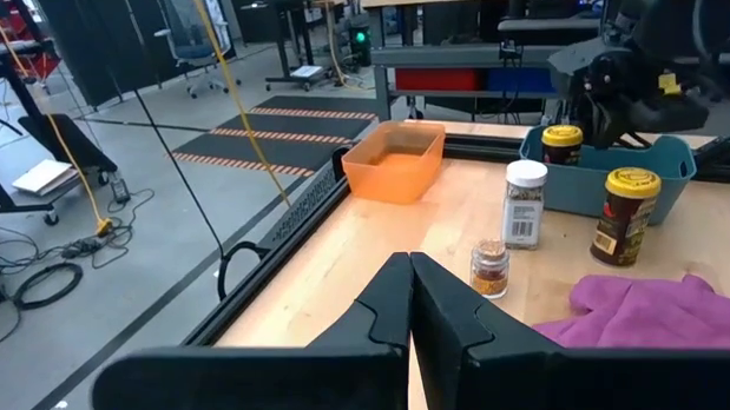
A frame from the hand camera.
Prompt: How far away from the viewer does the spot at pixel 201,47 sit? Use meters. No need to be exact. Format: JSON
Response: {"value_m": 4.69}

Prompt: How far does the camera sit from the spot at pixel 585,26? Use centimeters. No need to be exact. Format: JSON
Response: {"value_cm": 102}

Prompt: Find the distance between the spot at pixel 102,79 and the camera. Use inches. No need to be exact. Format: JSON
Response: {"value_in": 177}

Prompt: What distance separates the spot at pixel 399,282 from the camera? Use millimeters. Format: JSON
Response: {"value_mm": 84}

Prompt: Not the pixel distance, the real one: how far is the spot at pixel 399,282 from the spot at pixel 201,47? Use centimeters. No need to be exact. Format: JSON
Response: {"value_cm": 538}

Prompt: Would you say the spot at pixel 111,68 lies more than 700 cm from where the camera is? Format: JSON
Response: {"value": false}

